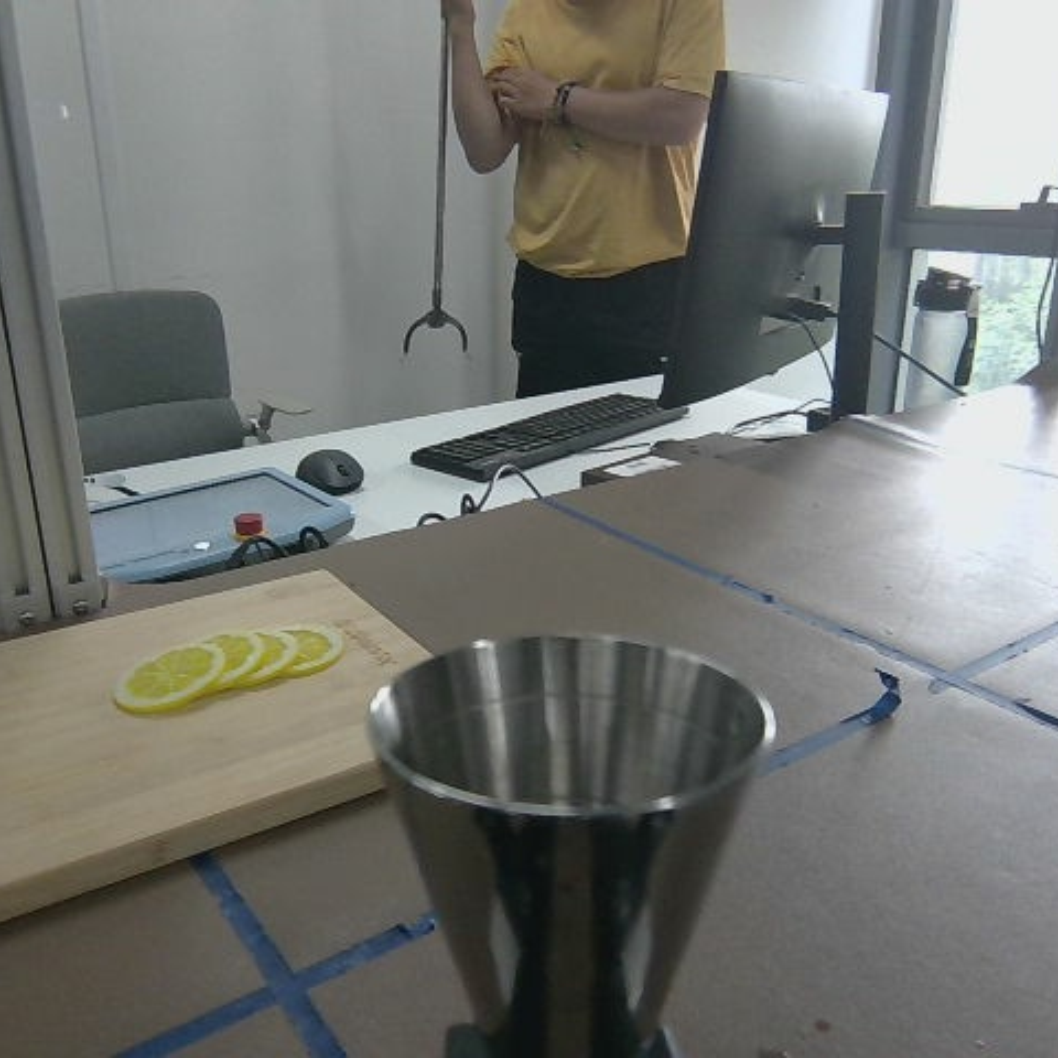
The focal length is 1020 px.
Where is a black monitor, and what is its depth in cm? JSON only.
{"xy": [787, 148], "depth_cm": 104.8}
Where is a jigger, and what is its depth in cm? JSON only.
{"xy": [578, 832], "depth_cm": 17.6}
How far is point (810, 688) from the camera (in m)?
0.57
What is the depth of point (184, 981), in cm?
37.3
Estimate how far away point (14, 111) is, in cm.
56.9
